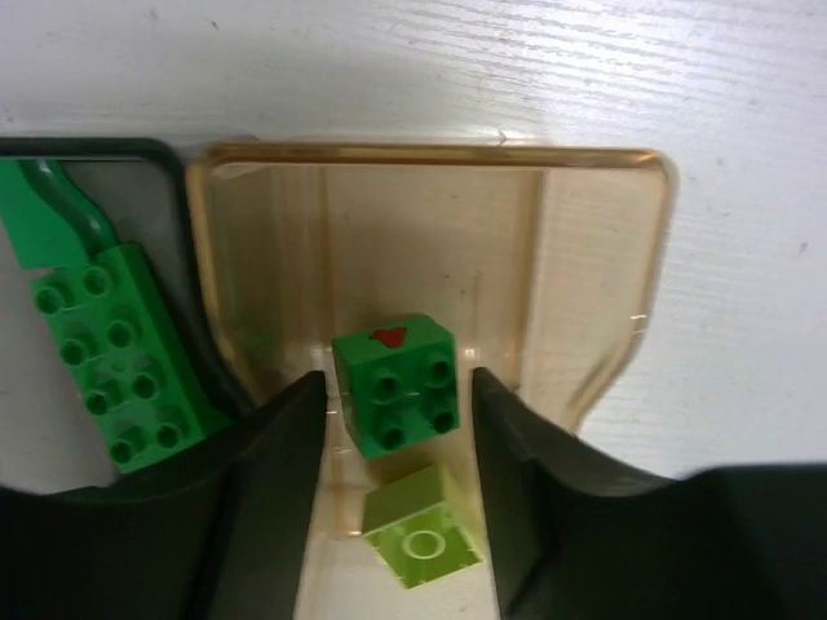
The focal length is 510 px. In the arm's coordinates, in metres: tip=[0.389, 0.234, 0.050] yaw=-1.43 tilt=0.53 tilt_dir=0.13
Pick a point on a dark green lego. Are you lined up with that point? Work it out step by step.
Dark green lego: pixel (397, 367)
Where the gripper would land: (398, 379)
Error right in the image ≈ 0.000 m
Error up in the image ≈ 0.009 m
Image right, in the arm's axes = (cos(yaw), sin(yaw)) = (cos(-1.43), sin(-1.43)) = (0.140, -0.990)
Image up, in the arm's axes = (-sin(yaw), cos(yaw)) = (0.990, 0.140)
Move = error right × image right + error up × image up = 0.000 × (0.140, -0.990) + 0.009 × (0.990, 0.140) = (0.009, 0.001) m
New position = tip + move = (0.389, 0.234) + (0.009, 0.001) = (0.398, 0.235) m
Length of the move = √(0.009² + 0.001²) = 0.009 m
Lined up (within 0.02 m)? 0.009 < 0.02, so yes
